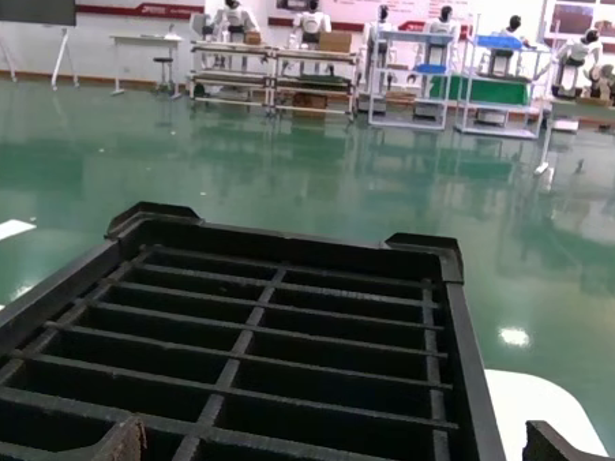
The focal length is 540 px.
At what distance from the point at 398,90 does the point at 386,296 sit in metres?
5.565

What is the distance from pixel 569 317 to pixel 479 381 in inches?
87.22

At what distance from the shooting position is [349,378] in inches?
14.60

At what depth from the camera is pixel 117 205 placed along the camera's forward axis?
3.094 metres

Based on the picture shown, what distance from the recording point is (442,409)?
0.348m

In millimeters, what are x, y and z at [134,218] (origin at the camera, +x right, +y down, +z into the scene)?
(-174, -12, 534)

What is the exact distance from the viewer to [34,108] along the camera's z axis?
5.374 metres

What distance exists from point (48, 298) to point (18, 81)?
285.06 inches

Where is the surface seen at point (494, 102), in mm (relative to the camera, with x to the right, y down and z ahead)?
(1835, -1255, 5209)

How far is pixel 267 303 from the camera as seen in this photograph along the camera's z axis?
1.494 feet

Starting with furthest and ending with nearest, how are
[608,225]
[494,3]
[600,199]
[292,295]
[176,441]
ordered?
[494,3] → [600,199] → [608,225] → [292,295] → [176,441]

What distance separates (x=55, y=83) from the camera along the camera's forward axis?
646.4 centimetres

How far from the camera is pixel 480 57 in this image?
538.8 centimetres

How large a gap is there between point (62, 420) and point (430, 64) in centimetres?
561.6

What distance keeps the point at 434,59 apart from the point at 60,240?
429.9 centimetres

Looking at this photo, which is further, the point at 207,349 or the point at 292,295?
the point at 292,295

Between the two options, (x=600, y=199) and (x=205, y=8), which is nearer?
(x=600, y=199)

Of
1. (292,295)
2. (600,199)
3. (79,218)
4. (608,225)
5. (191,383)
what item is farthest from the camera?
(600,199)

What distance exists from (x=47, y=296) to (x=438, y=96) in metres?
5.551

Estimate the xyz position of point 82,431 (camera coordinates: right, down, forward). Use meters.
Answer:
(-0.133, 0.118, 0.317)

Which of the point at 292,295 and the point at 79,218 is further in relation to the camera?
the point at 79,218

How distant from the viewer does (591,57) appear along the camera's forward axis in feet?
15.112

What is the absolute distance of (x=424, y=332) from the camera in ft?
1.427
